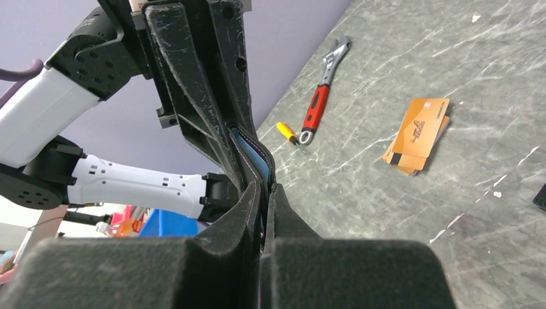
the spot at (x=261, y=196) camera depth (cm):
13
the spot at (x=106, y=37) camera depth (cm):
24
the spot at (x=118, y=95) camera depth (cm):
63
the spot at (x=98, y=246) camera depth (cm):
3
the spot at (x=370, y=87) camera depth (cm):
50
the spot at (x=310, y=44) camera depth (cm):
71
